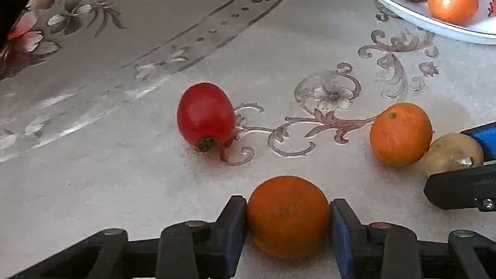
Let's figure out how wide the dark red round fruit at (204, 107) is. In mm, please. ~29 millimeters
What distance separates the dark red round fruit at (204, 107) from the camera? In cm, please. ~18 centimeters
